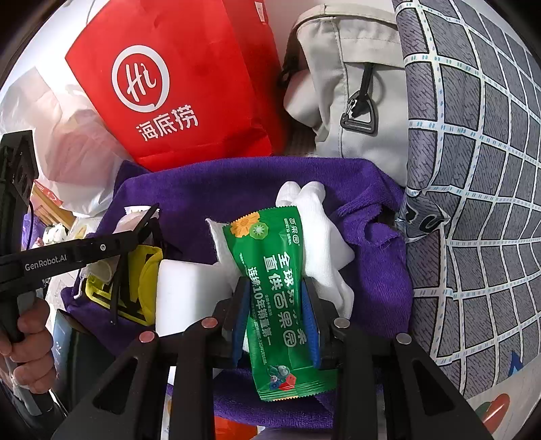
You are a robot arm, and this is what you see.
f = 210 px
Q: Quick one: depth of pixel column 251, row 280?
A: The depth of pixel column 251, row 280 is 12.0 cm.
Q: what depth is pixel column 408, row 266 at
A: The camera's distance to pixel column 408, row 266 comes out to 12.0 cm.
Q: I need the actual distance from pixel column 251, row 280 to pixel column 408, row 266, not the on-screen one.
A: Taking depth into account, pixel column 251, row 280 and pixel column 408, row 266 are 10.5 cm apart.
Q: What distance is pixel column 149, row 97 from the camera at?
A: Judging by eye, pixel column 149, row 97 is 15.7 cm from the camera.
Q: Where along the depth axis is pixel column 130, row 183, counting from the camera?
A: In camera coordinates, pixel column 130, row 183 has a depth of 24.6 cm.
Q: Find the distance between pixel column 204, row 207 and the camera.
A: The depth of pixel column 204, row 207 is 22.0 cm.
